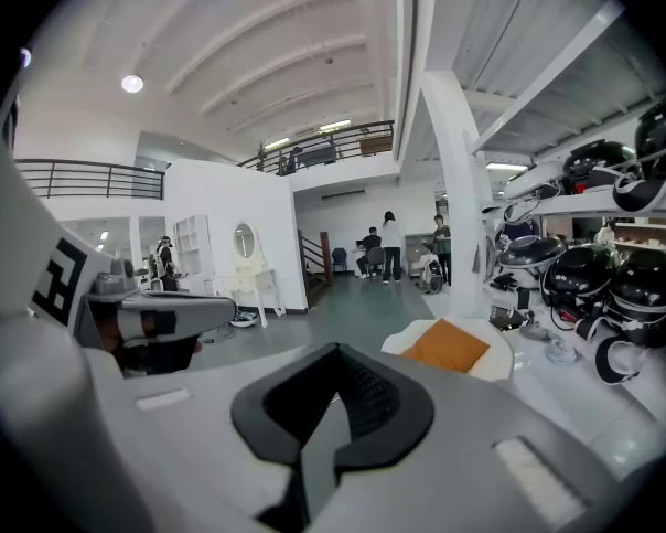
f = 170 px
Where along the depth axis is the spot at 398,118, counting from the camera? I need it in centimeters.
Around 165 cm.
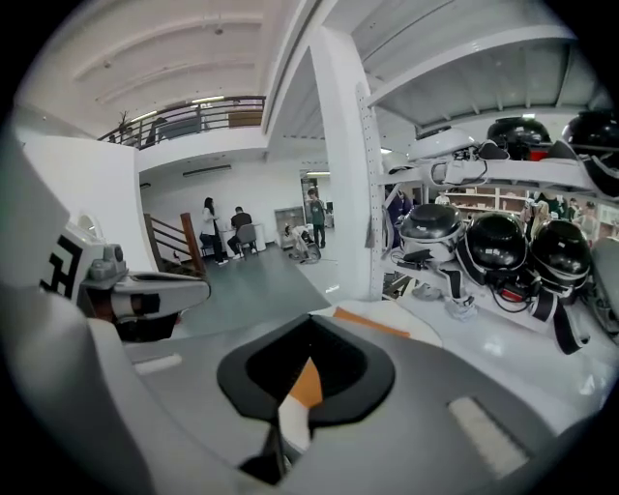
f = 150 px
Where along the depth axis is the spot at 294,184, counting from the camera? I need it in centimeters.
Around 411 cm.
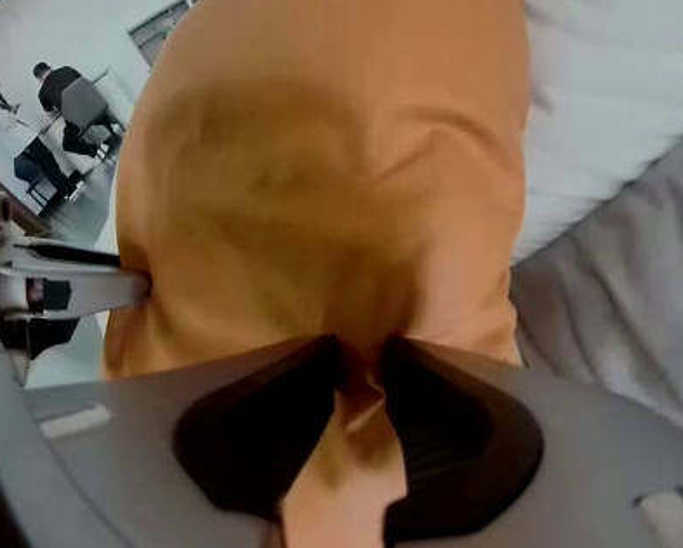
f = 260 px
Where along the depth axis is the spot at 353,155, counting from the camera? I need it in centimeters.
Around 9 cm.
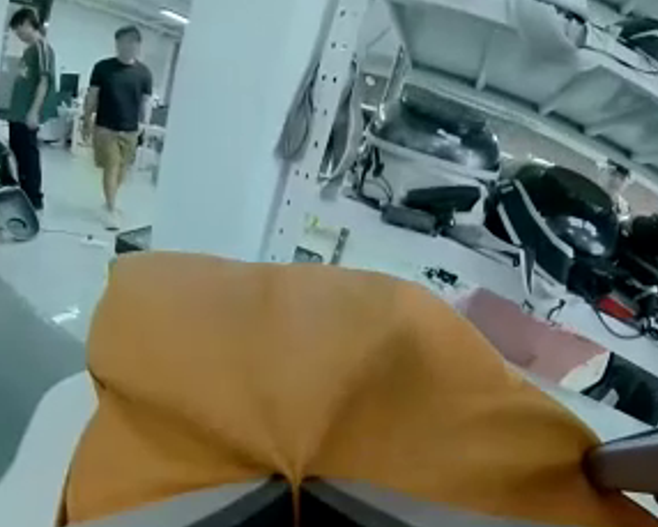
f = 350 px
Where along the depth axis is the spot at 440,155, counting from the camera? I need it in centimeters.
Around 61 cm.
